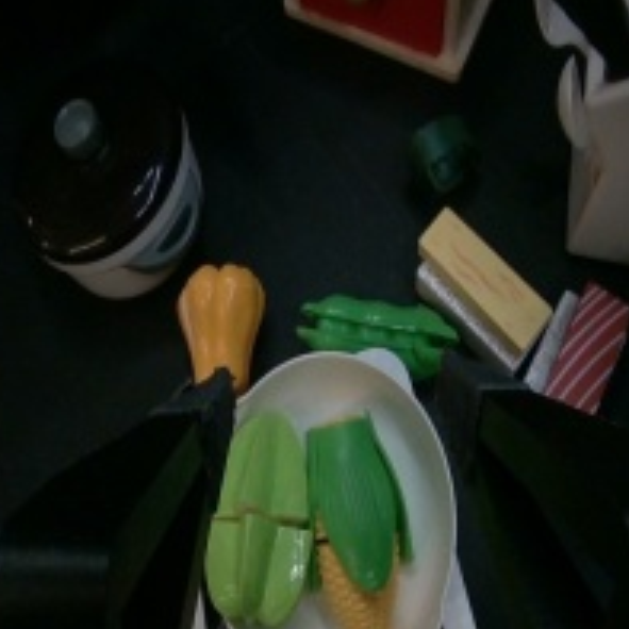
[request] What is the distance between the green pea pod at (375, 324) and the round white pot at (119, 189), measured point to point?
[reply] Estimated: 160 mm.
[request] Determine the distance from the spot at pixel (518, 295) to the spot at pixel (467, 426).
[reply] That's roughly 170 mm.
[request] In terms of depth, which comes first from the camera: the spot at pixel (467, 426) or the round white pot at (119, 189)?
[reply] The spot at pixel (467, 426) is nearer.
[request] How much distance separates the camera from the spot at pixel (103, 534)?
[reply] About 73 mm.
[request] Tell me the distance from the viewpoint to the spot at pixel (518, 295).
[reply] About 277 mm from the camera.
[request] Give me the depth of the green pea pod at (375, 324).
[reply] Somewhere near 290 mm.
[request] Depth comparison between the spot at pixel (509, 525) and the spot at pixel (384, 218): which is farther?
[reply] Looks like the spot at pixel (384, 218).
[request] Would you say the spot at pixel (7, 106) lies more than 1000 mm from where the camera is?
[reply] no
